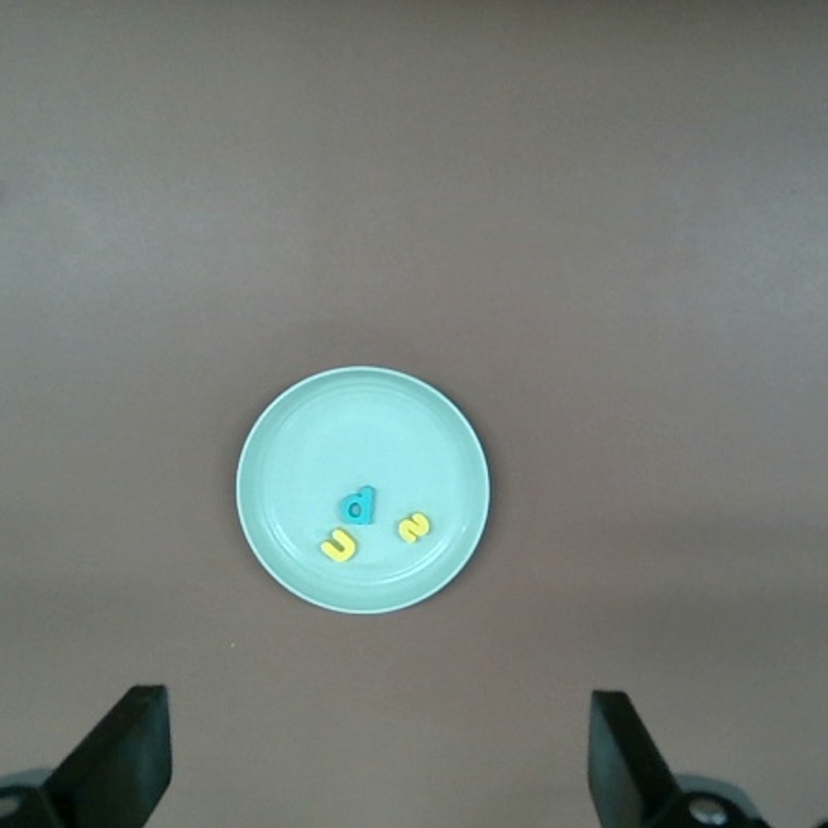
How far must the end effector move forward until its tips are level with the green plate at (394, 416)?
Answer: 16.3in
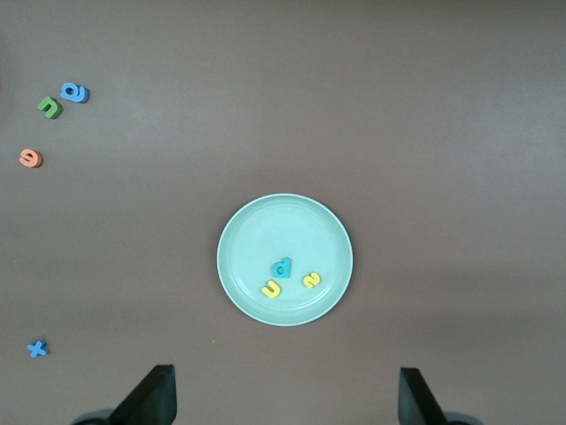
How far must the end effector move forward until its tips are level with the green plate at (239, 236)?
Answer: 16.0in
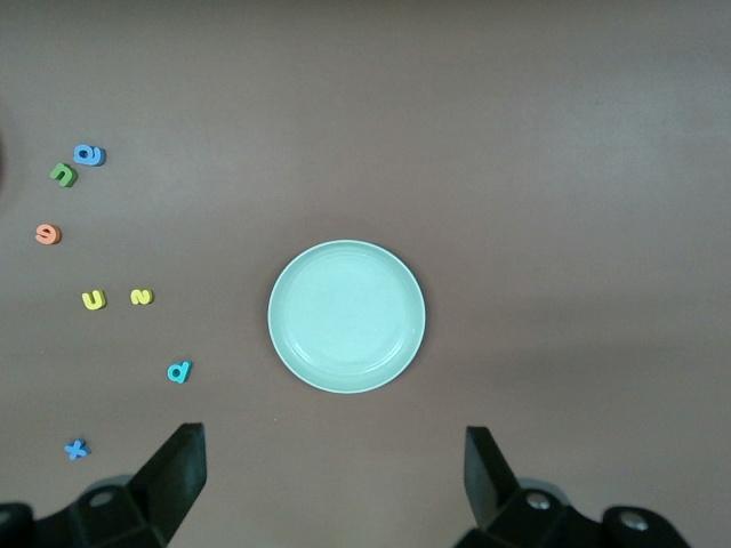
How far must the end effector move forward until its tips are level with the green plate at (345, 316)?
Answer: 16.2in
